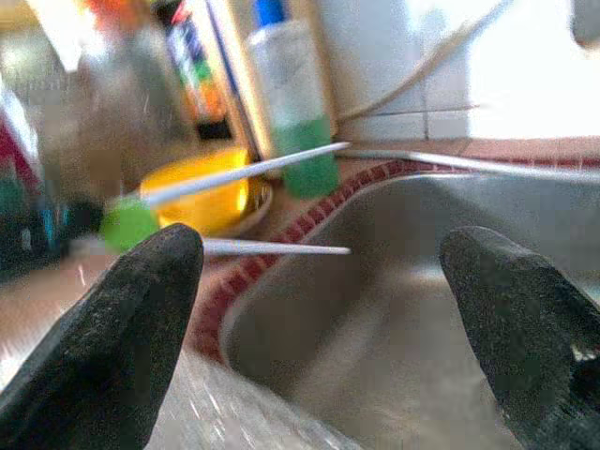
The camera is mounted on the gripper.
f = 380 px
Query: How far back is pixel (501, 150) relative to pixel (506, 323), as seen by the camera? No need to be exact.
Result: Roughly 35 cm
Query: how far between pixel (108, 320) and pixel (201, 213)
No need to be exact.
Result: Roughly 29 cm
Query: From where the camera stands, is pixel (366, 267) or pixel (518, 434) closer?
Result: Pixel (518, 434)
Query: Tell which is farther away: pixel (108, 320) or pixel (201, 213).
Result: Pixel (201, 213)
